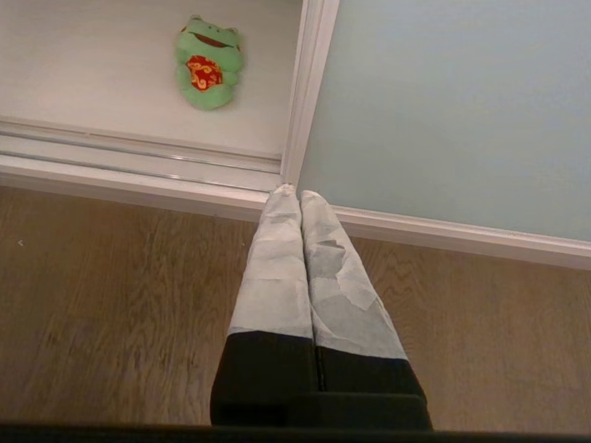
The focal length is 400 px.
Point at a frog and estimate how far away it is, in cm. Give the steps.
Position in the image: (210, 60)
Endpoints: (195, 107), (216, 26)
Apparent size = sqrt((216 - 195)^2 + (107 - 26)^2) = 84 px
Actual size ≈ 16.0 cm
Depth = focal length * actual size / apparent size = 400 * 16.0 / 84 = 76.2 cm
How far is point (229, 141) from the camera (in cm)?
72.7
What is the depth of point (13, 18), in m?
0.82
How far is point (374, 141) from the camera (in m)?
0.51
